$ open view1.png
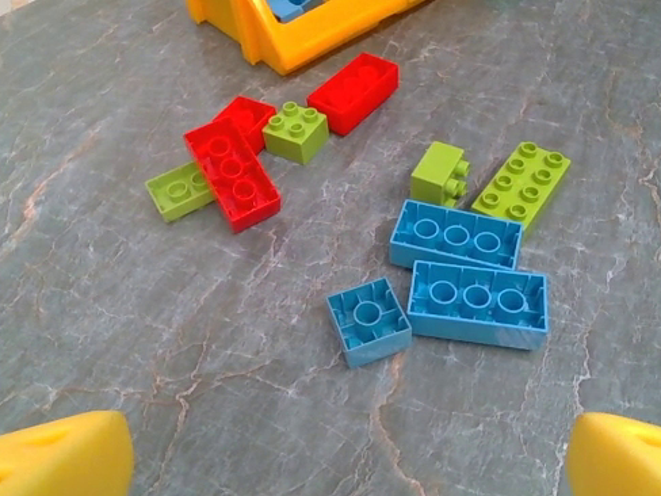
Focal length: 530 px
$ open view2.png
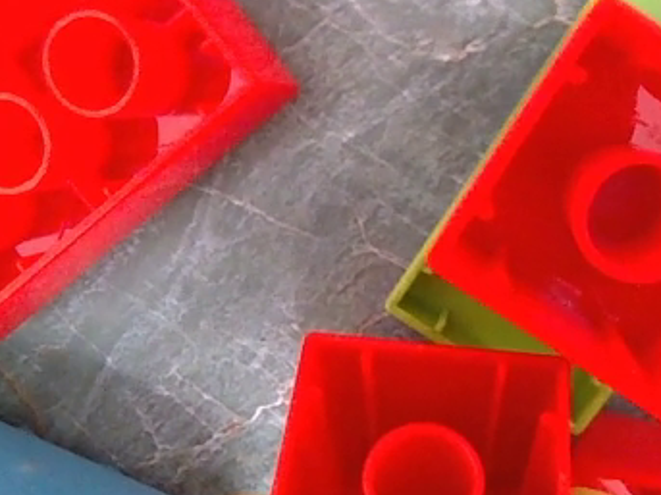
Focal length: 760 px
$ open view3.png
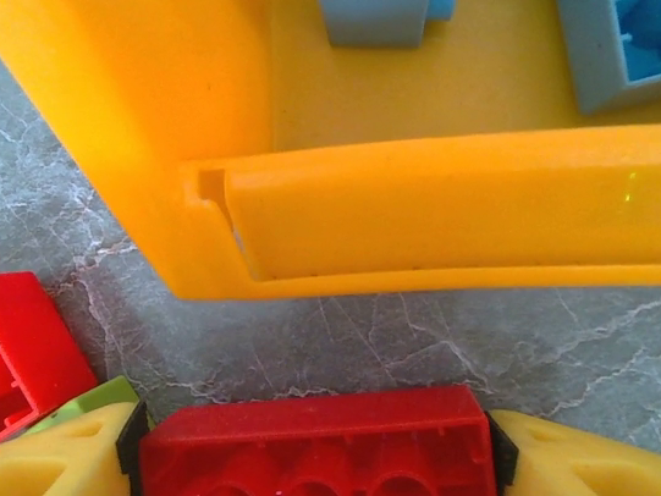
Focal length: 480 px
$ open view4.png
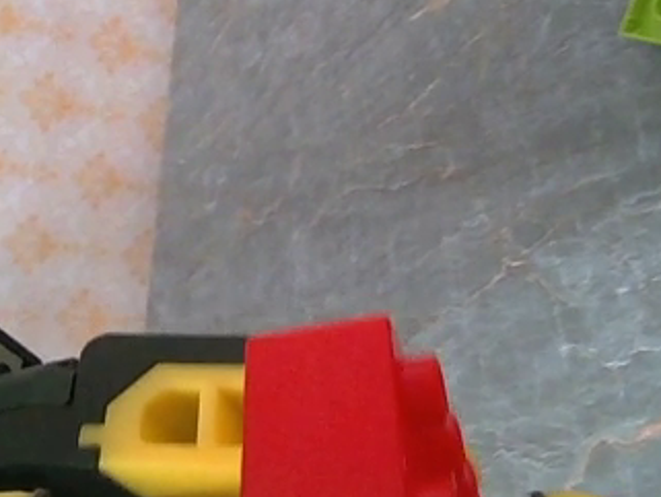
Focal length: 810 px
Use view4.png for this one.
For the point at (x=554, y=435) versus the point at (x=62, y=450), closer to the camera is the point at (x=62, y=450).
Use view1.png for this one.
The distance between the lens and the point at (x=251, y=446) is 0.242 m.
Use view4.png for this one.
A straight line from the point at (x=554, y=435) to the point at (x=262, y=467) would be 0.304 m long.
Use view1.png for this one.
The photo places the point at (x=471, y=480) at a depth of 0.224 m.
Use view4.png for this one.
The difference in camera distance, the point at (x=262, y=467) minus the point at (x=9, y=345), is -0.073 m.
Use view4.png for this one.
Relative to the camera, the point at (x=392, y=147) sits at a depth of 0.483 m.
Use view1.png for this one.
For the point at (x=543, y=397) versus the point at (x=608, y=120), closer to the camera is the point at (x=543, y=397).
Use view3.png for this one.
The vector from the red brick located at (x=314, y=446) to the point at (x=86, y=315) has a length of 0.067 m.
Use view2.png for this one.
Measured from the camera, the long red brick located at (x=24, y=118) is 0.102 m away.
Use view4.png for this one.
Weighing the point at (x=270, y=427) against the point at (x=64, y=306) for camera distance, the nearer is the point at (x=270, y=427).
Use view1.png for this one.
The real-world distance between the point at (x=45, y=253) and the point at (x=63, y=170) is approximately 0.075 m.
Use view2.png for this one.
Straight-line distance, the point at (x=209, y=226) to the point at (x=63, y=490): 0.045 m.
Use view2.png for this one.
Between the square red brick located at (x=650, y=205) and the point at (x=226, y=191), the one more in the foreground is the square red brick located at (x=650, y=205).
